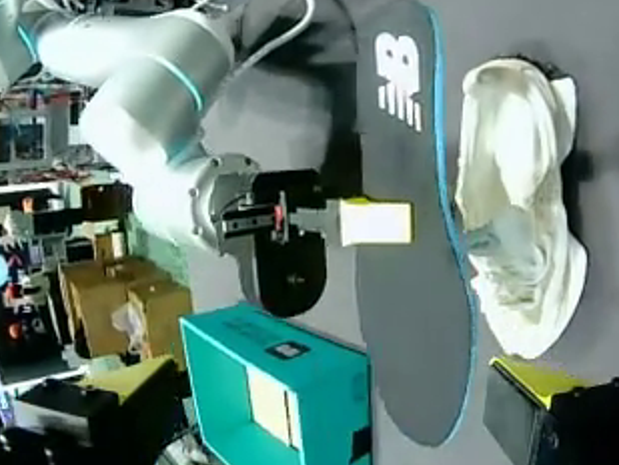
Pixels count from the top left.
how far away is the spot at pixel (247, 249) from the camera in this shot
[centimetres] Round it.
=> 31
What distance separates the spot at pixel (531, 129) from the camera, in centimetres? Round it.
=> 32
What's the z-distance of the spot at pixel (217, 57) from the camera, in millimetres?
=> 406
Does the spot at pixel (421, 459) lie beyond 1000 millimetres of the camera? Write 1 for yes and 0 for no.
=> 0
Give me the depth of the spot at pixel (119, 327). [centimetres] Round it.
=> 282
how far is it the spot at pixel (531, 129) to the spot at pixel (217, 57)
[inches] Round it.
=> 12
